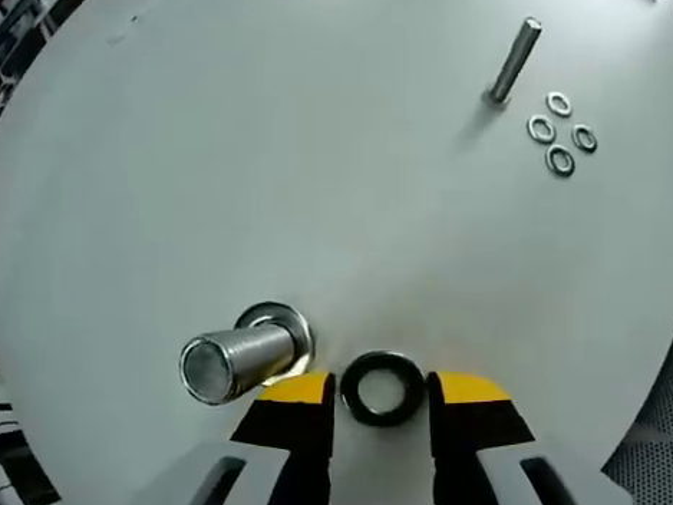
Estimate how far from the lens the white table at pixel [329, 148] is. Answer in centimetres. 14.8
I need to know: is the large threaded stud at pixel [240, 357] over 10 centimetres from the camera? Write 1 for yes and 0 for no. 0
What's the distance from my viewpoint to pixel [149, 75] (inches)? 7.3
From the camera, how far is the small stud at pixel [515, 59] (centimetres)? 10.2
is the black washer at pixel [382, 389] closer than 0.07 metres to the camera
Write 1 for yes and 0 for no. 0
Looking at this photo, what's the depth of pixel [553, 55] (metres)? 0.141
